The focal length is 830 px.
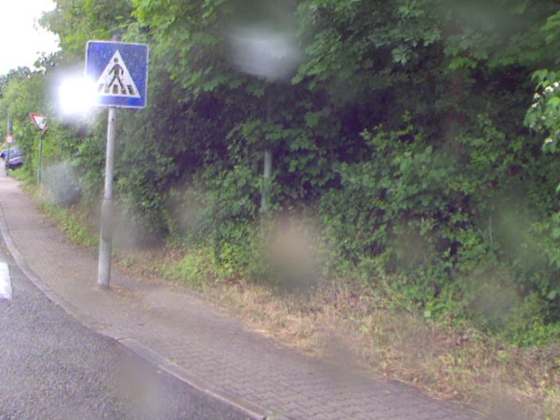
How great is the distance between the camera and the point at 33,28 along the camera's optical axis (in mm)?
52703

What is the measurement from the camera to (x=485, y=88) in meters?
11.3

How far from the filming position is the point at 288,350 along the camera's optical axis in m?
8.07

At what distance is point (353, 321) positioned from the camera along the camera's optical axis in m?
8.94

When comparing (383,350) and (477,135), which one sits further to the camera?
(477,135)

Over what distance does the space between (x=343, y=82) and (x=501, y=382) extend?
12.2ft

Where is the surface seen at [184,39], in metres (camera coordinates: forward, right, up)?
(9.48, -1.12, 1.90)

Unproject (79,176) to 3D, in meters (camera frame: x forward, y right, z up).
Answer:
(18.70, -4.63, 0.76)

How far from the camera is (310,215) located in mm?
11068

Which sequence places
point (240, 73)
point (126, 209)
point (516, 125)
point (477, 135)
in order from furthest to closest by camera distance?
1. point (126, 209)
2. point (240, 73)
3. point (516, 125)
4. point (477, 135)

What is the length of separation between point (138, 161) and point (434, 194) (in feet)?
23.5

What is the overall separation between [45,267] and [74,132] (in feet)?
20.6

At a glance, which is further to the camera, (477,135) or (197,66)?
(197,66)

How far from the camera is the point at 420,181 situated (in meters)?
8.94

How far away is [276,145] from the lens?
1074 centimetres

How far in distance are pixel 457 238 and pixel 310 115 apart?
2636 millimetres

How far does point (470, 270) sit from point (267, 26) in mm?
3517

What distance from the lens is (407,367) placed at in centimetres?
742

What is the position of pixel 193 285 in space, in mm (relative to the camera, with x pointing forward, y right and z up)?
(10935, -1168, -973)

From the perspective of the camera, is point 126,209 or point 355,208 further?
point 126,209

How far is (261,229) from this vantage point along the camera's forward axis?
10.9 meters

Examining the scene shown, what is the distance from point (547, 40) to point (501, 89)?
3481mm

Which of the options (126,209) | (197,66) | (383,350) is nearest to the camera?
(383,350)
